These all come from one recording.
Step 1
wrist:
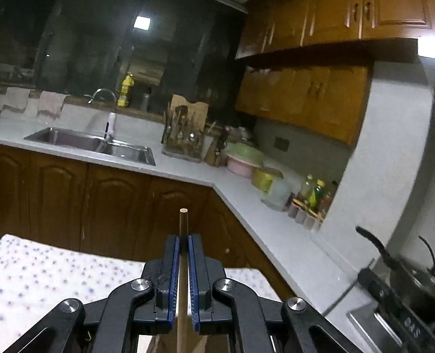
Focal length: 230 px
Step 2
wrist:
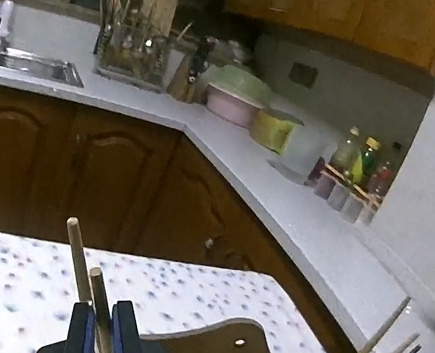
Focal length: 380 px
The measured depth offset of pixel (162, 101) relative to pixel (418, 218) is 0.64 metres.
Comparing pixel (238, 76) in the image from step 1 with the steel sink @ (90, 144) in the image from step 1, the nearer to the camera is the steel sink @ (90, 144) in the image from step 1.
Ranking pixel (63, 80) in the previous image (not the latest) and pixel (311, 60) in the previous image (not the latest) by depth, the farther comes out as pixel (63, 80) in the previous image (not the latest).
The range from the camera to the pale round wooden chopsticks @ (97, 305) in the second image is 0.12 metres.
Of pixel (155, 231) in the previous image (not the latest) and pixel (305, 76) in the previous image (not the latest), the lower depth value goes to pixel (305, 76) in the previous image (not the latest).
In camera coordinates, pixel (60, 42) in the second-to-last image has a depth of 1.32 metres.
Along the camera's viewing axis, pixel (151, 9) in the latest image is 1.41 metres out.
